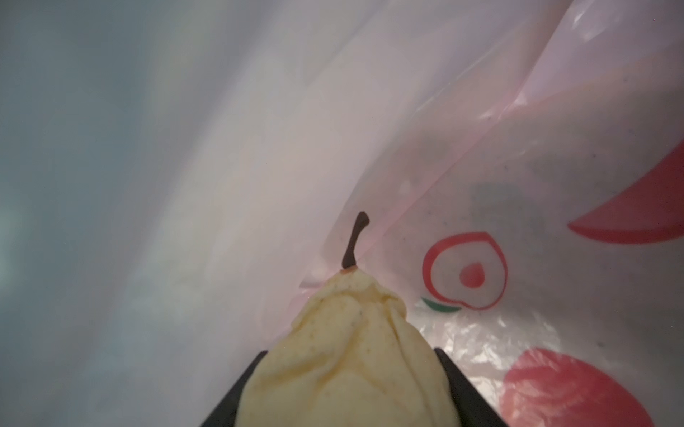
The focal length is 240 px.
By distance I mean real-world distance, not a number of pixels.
### Estimate the distance that separates the spot at pixel (613, 175) and the spot at pixel (218, 410).
18.7 cm

### What's the range from the camera to the spot at pixel (511, 186)?
14.0 cm

### How far do you reckon the pink plastic bag located at (556, 166) is from the spot at pixel (453, 219)?
5.8 cm

### Could you tell me how far apart the spot at pixel (599, 44) and the spot at pixel (511, 186) really are?
7.6 cm

